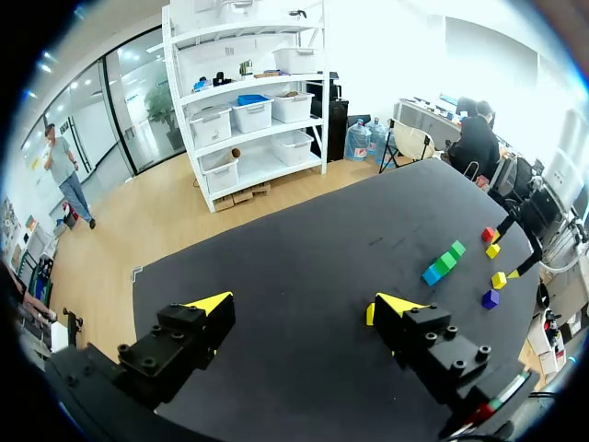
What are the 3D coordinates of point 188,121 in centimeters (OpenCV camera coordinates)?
(-80.3, -72.7, 103.5)

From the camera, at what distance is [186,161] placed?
7.103 feet

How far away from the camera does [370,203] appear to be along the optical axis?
470 mm

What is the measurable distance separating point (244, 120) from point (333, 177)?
98.0 centimetres

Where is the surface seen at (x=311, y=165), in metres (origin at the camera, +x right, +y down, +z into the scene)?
(0.075, -0.541, 1.695)

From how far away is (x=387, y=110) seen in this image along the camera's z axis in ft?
7.440

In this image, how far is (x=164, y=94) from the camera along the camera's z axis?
1.707 m

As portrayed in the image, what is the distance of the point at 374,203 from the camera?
47.4 centimetres

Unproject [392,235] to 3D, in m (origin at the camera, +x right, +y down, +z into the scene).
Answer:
(0.198, 0.022, 0.399)

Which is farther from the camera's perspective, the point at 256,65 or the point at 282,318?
the point at 256,65

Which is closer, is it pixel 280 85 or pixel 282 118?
pixel 282 118

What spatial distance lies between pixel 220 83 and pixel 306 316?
152.8 centimetres

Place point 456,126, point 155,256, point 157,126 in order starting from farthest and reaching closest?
point 157,126 → point 456,126 → point 155,256

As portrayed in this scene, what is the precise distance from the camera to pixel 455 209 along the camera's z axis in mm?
462

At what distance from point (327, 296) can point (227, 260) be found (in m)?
0.200

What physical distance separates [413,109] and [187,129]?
2939 mm

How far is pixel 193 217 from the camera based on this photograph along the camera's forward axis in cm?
145.4

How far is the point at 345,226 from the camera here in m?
0.417

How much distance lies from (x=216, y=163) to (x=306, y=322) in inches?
55.55

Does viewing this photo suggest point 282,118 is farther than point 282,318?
Yes

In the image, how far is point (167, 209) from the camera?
5.017 ft

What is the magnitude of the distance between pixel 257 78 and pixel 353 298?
138.5 centimetres

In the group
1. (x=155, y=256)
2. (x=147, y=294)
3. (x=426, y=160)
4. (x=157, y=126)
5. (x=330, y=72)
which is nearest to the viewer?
(x=147, y=294)
